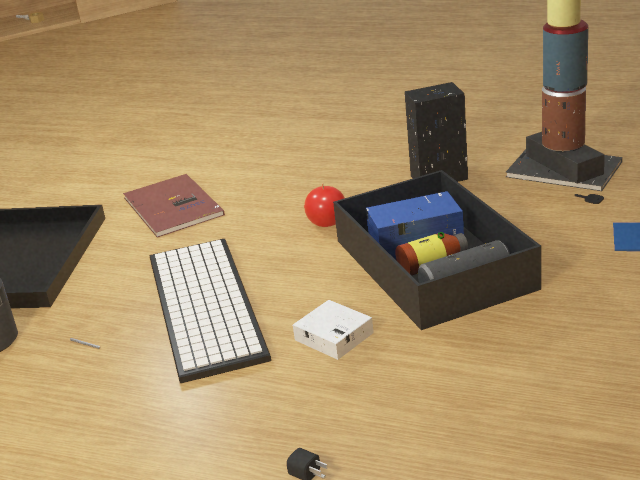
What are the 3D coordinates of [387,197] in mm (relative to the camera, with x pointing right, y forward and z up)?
(112, 1692, 70)

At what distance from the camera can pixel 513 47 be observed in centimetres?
240.3

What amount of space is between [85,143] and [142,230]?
459mm

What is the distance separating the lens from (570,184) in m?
1.773

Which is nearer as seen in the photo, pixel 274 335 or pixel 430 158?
pixel 274 335

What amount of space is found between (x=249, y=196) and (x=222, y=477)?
2.438ft

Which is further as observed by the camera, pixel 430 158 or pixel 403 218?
pixel 430 158

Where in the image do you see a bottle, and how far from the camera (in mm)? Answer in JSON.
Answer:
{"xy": [428, 250], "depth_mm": 1552}

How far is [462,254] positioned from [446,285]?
8.7cm

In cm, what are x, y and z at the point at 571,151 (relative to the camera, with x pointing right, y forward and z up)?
(43.9, 178.1, 15.4)

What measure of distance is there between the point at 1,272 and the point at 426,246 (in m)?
0.723

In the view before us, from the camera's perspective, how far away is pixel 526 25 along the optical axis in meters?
2.527

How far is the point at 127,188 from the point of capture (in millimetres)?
1965

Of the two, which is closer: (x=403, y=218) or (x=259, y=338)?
(x=259, y=338)

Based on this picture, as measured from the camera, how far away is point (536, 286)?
1.500 meters

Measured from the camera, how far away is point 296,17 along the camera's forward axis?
2791 millimetres

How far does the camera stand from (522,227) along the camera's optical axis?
5.481ft

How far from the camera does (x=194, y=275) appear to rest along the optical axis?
63.74 inches
